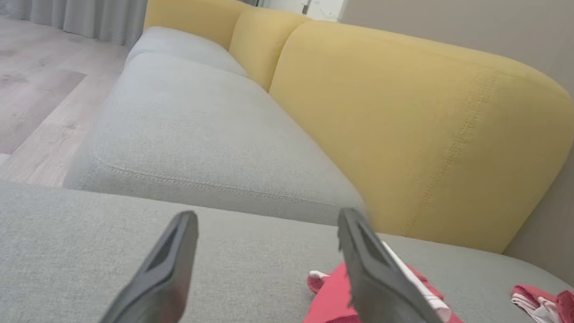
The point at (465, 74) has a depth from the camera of 27 inches.
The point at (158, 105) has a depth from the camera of 30 inches.
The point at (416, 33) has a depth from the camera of 51 inches.
